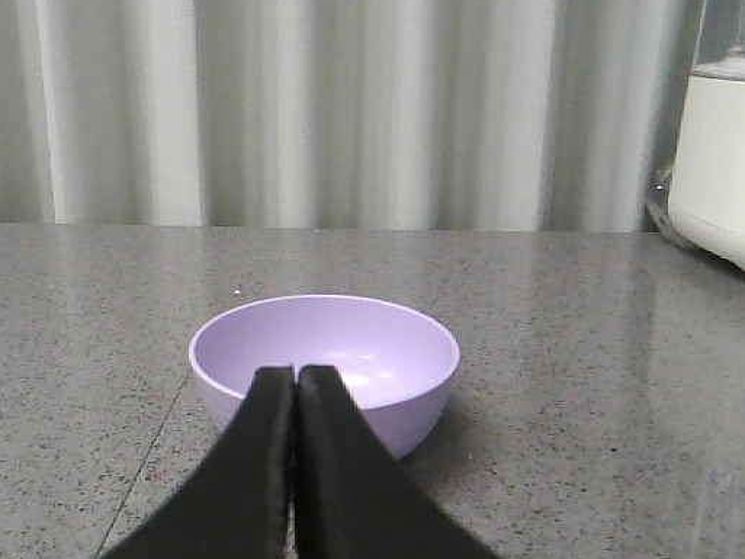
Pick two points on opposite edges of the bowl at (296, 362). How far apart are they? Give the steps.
Real size ≈ 12.7 cm
Endpoints: (191, 345), (447, 388)
Apparent size = √((447 - 191)² + (388 - 345)²) = 260 px
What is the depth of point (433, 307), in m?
0.553
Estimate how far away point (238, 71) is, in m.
0.767
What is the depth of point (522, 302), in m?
0.563
